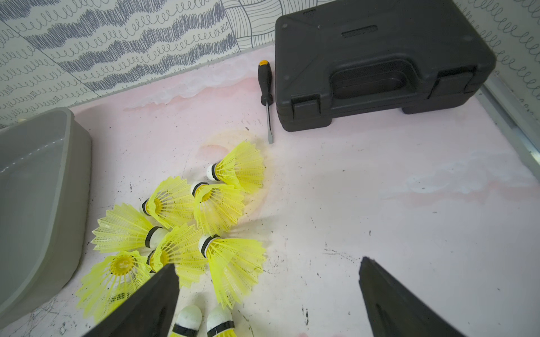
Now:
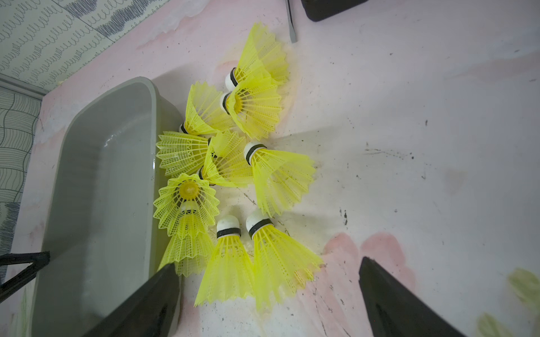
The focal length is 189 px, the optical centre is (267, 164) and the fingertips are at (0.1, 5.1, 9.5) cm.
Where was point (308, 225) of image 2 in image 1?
[272, 323]
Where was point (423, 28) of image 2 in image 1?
[365, 156]
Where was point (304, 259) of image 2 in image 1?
out of view
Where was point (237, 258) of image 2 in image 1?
out of view
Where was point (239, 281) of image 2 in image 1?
out of view
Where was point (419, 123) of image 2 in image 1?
[364, 233]
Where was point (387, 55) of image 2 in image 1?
[341, 171]
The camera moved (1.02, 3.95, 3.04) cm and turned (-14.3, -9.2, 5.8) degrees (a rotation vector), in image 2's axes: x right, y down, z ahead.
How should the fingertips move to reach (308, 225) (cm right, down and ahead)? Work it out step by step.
Same point in image 1: (272, 323)
Lens distortion: small, but non-square pixels can throw off triangulation
Depth by eye ≈ 19.0 cm
Right of the camera ≈ 4.1 cm
Down from the camera ≈ 5.7 cm
From the fingertips = (right, down, depth) - fingertips = (4.1, 5.7, 19.0) - (0.1, 5.1, 9.5) = (4.0, 0.6, 9.5) cm
Between the fingers? no
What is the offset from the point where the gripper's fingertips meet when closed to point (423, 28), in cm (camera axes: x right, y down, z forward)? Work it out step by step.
Same point in image 1: (365, 156)
Lens distortion: small, but non-square pixels can throw off triangulation
Depth by eye ≈ 17.8 cm
Right of the camera ≈ 14.8 cm
Down from the camera ≈ -12.0 cm
From the fingertips = (right, down, depth) - fingertips = (14.8, -12.0, 17.8) - (0.1, 5.1, 9.5) = (14.7, -17.1, 8.3) cm
Between the fingers? no
